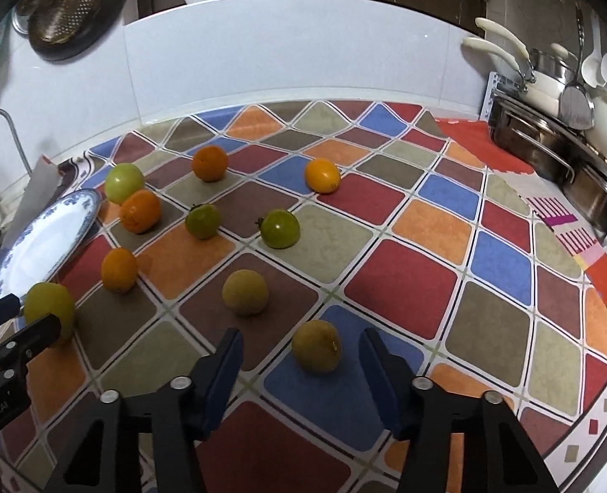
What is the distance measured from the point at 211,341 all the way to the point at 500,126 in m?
0.625

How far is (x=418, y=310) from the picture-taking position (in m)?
0.153

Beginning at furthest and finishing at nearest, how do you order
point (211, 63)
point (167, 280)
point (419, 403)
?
1. point (211, 63)
2. point (167, 280)
3. point (419, 403)

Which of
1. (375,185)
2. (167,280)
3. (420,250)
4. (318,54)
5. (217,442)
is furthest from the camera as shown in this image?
(318,54)

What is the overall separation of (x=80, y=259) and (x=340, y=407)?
266 mm

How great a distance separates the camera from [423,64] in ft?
1.229

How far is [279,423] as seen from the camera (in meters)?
0.106

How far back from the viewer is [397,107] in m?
0.406

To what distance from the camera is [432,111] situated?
0.438m

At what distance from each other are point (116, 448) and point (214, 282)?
0.136 metres

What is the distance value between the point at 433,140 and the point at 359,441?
1.423ft

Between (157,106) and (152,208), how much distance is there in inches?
11.11

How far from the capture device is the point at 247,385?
121 millimetres

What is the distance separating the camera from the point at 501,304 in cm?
15.1

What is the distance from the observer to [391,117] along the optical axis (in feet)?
1.321

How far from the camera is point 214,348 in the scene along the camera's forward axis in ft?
0.446

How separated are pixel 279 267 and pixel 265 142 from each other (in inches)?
9.26

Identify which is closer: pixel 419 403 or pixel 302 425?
pixel 419 403

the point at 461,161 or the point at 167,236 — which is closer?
the point at 167,236

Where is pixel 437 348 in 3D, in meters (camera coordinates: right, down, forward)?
(0.082, 0.060, 0.133)

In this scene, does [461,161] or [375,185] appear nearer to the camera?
[375,185]

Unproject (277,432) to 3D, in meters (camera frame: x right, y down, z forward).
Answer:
(-0.013, 0.091, 0.102)

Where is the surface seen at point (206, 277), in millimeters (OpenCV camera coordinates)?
(-69, 21, 174)
